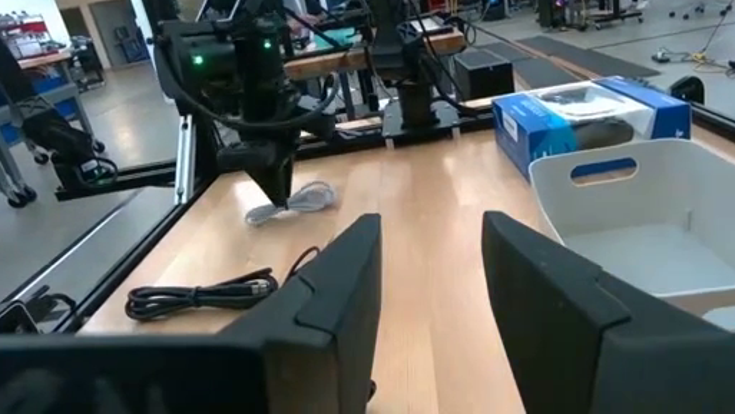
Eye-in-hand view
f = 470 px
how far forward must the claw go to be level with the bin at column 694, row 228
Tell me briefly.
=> About 25.6 cm, forward only.
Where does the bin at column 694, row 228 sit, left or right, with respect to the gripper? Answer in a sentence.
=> For the bin at column 694, row 228, it's right.
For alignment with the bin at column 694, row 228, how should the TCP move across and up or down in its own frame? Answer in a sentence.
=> The gripper should go 25.1 cm right and 14.3 cm down.
